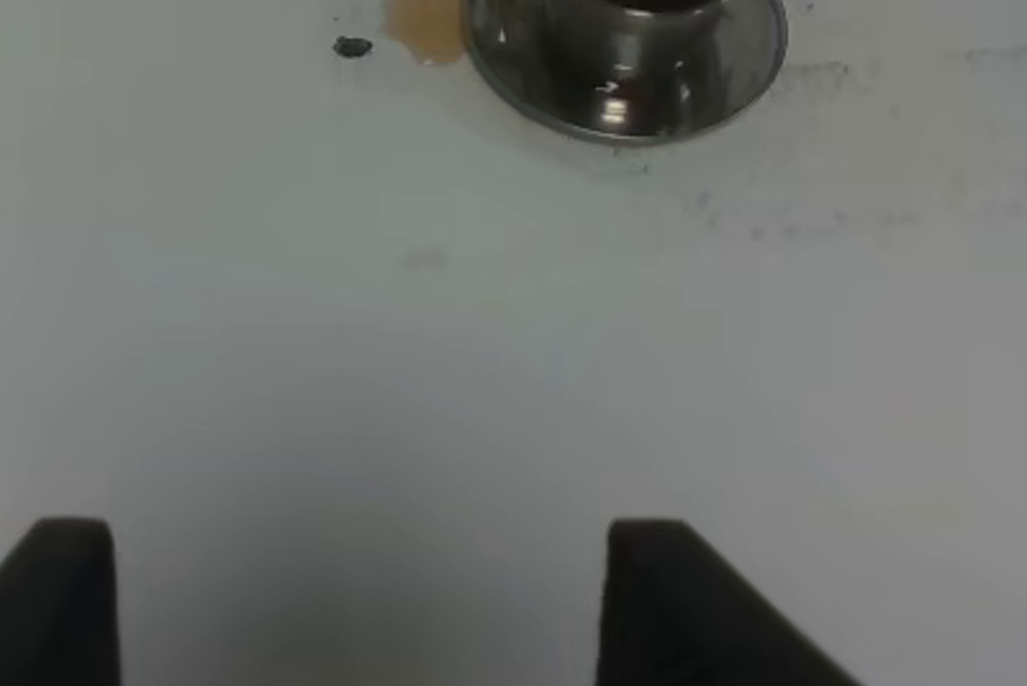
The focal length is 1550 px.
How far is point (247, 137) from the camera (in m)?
0.434
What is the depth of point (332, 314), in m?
0.402
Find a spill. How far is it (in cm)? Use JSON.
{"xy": [424, 11], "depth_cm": 46.4}
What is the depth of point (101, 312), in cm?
40.0
